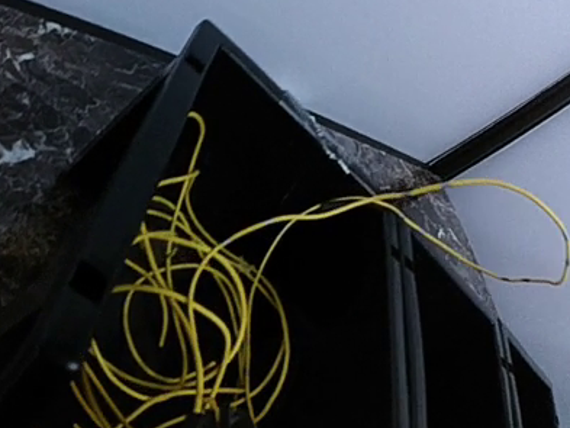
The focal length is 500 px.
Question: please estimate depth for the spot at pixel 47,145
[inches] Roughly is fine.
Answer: approx. 7 in

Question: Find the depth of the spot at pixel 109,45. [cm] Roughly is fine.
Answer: approx. 25 cm

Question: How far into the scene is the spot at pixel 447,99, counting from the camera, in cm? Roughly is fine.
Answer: approx. 55 cm

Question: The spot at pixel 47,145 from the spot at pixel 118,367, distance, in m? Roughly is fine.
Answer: approx. 0.10 m

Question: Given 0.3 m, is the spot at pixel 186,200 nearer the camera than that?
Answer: yep

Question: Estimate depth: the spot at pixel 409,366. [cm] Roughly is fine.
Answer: approx. 17 cm

